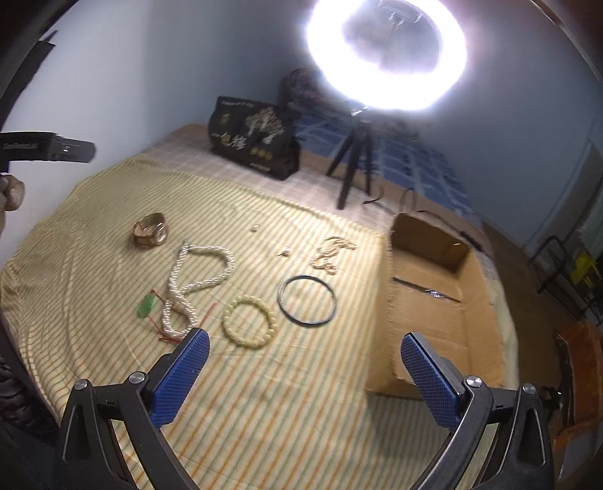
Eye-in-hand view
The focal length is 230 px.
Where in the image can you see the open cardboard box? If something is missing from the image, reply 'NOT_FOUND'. (433, 301)
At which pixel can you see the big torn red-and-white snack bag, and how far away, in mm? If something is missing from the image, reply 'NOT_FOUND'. NOT_FOUND
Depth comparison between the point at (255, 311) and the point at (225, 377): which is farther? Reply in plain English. The point at (255, 311) is further.
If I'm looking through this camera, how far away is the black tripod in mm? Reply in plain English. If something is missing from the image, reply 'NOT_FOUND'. Depth: 407 millimetres.
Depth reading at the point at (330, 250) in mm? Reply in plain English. Estimated at 339 millimetres.
